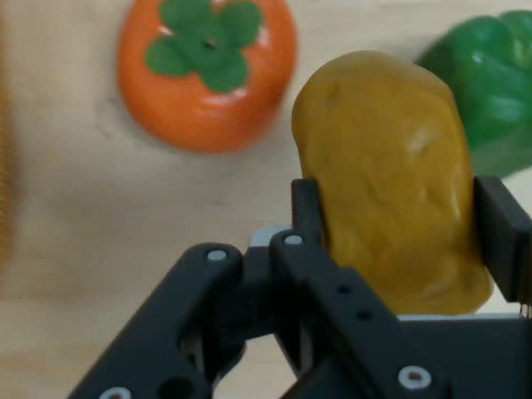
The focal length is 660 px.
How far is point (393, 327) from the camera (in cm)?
10.5
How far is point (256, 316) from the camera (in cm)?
14.2
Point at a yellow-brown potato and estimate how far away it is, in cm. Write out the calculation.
Pixel: (379, 133)
Edge pixels: (323, 203), (470, 167)
Size in the image = √((470 − 323)² + (203 − 167)²) = 151 px
Actual size ≈ 4.3 cm
Depth = focal length × actual size / size in the image = 660 × 4.3 / 151 = 18.8 cm
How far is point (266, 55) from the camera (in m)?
0.286
